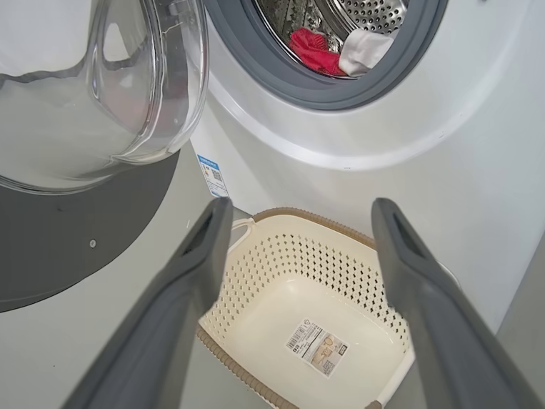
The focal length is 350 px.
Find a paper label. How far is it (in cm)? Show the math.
Location: (314, 345)
Opposite edges: (295, 330), (339, 362)
Size in the image = √((339 − 295)² + (362 − 330)²) = 54 px
Physical size ≈ 8.2 cm
Distance from the camera = focal length × physical size / size in the image = 350 × 8.2 / 54 = 53.1 cm
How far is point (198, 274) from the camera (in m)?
0.082
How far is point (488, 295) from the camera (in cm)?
44.8
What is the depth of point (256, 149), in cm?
58.9
